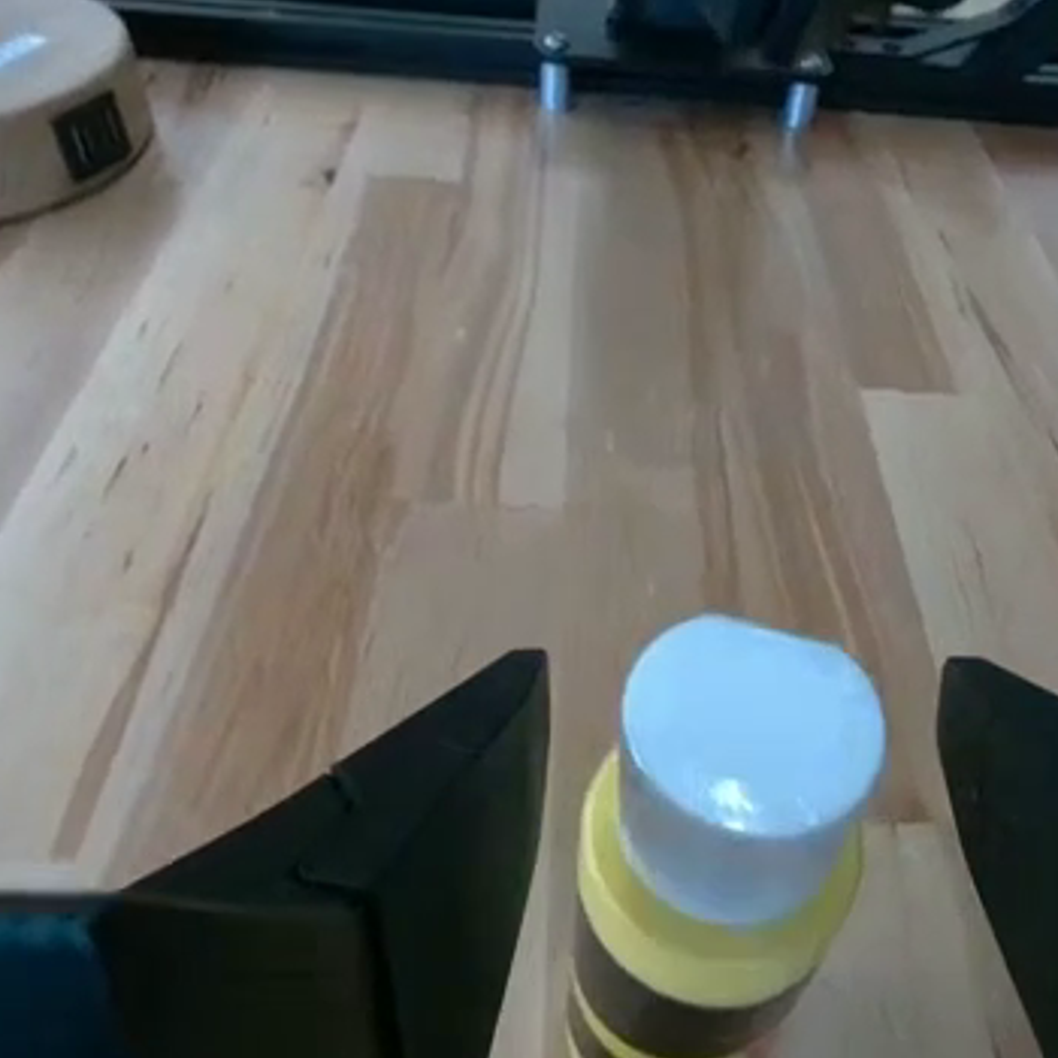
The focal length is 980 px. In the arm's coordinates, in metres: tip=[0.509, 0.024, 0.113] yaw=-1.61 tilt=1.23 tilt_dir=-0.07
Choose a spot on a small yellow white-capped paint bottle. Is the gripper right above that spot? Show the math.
Small yellow white-capped paint bottle: pixel (714, 826)
Going straight down, the gripper lands at: (752, 716)
Offset right in the picture ≈ -0.005 m
Offset up in the picture ≈ -0.017 m
Picture right, in the arm's axes = (cos(yaw), sin(yaw)) = (cos(-1.61), sin(-1.61)) = (-0.039, -0.999)
Picture up, in the arm's axes = (-sin(yaw), cos(yaw)) = (0.999, -0.039)
Move = offset right * picture right + offset up * picture up = -0.005 * (-0.039, -0.999) + (-0.017) * (0.999, -0.039) = (-0.017, 0.006) m
Goal = tip + move = (0.509, 0.024) + (-0.017, 0.006) = (0.492, 0.030) m
Length of the move = sqrt((-0.017)^2 + 0.006^2) = 0.018 m
Lined up (within 0.02 m)? 0.018 < 0.02, so yes
